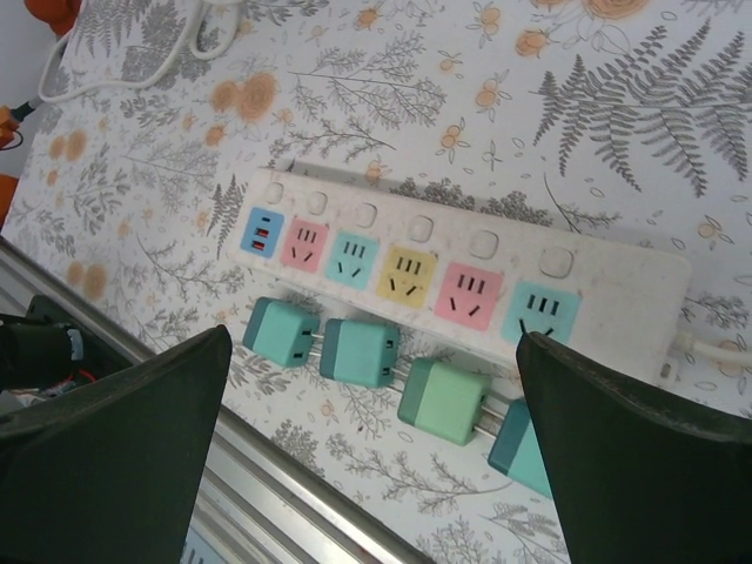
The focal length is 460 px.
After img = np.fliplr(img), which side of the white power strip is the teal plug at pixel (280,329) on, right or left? right
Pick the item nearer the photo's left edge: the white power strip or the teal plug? the teal plug
